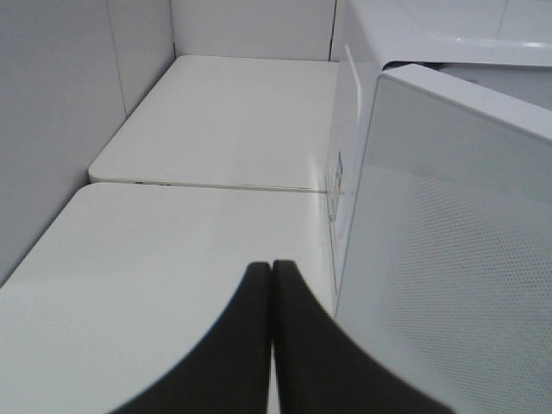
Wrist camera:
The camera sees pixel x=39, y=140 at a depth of 48.3 cm.
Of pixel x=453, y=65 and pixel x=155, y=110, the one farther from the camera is pixel x=155, y=110.
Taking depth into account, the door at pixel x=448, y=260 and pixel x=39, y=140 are 44.5 cm apart.
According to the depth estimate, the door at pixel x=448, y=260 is 24.7 cm from the camera.
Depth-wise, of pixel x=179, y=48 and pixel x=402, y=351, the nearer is pixel x=402, y=351.
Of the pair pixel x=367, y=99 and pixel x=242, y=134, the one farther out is pixel x=242, y=134.
